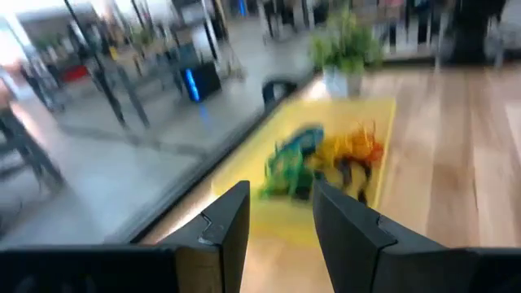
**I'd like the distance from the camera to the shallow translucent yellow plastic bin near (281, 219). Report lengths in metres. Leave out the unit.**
0.328

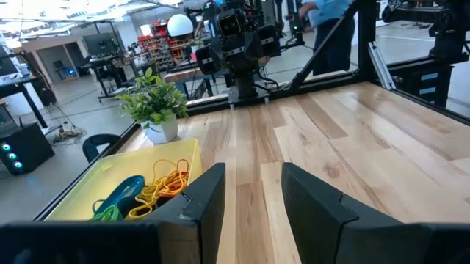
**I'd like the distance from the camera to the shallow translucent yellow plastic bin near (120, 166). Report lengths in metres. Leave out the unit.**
0.437

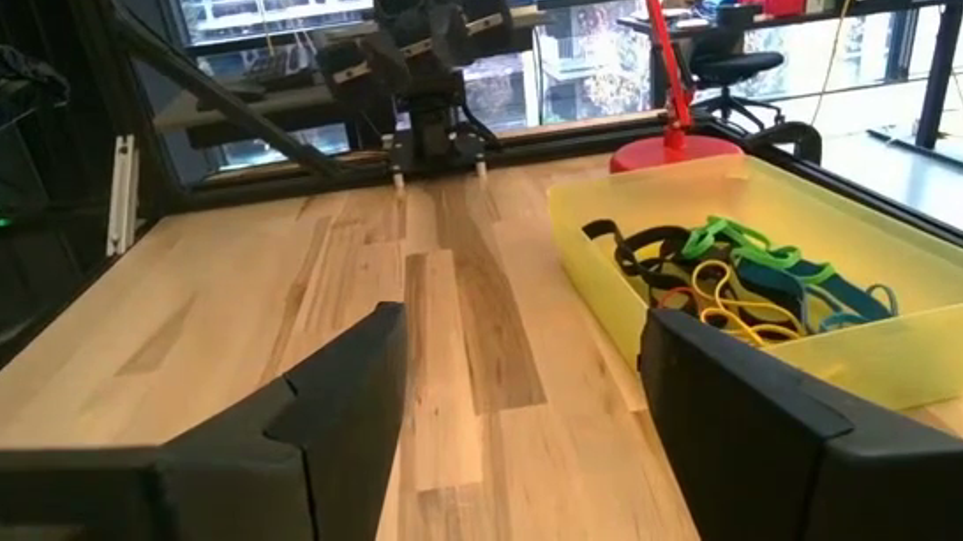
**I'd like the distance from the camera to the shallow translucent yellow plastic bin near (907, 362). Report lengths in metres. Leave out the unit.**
0.280

